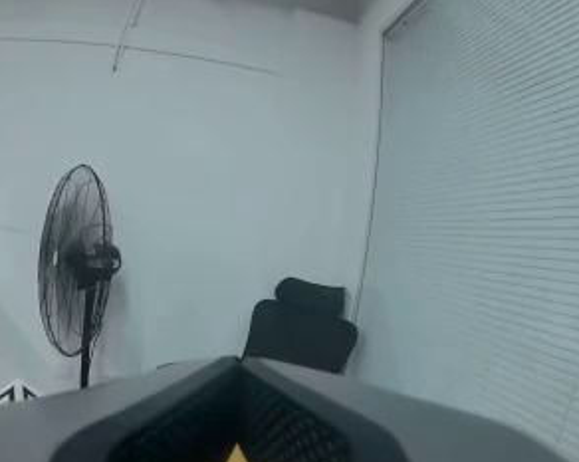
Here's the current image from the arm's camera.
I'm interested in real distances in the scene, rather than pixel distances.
Question: distance the point at (100, 18) and the point at (191, 44)
Answer: 0.56 m

Question: So which is further, the point at (439, 115) or the point at (100, 18)?
Answer: the point at (100, 18)

Question: In this picture, how far from the camera is the point at (191, 44)?
Answer: 1.37 m

Question: depth from camera for the point at (391, 98)
Answer: 1.23 m

Question: Would you say the point at (248, 175) is behind the point at (389, 336), depth-wise, from the camera's view? Yes or no?
Answer: yes

Question: So how far away from us is the point at (347, 185) in this picture?
Answer: 1.51 m

